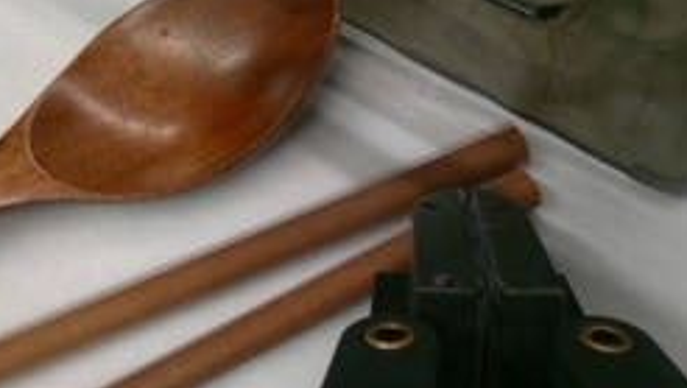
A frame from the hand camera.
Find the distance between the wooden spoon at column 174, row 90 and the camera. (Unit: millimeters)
About 121 millimeters.
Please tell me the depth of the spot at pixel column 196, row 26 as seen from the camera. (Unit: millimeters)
123 millimeters.
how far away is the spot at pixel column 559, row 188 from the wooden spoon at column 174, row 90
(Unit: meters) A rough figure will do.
approx 0.08 meters
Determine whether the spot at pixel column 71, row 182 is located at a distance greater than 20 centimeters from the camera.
No.
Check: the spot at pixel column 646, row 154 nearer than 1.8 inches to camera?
No.
